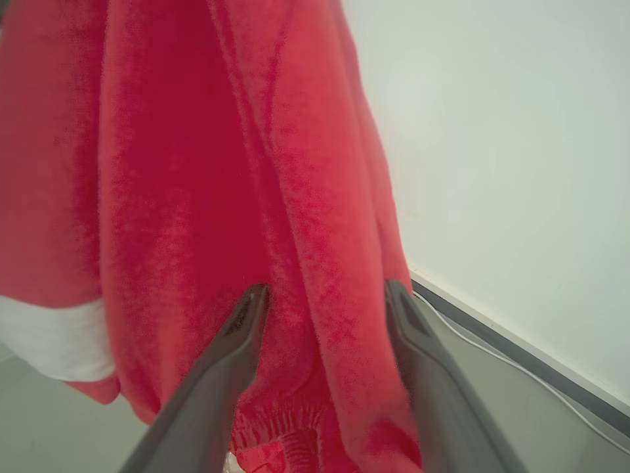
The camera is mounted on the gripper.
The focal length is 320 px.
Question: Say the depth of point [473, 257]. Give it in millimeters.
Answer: Around 506 mm.

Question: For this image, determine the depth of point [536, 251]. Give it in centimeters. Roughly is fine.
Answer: Around 45 cm.

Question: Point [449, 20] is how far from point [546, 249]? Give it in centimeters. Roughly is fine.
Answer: Around 34 cm.

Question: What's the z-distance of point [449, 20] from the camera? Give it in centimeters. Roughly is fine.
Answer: Around 45 cm.

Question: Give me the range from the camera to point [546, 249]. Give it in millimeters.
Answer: Around 440 mm.

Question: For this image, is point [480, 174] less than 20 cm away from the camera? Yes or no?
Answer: No.

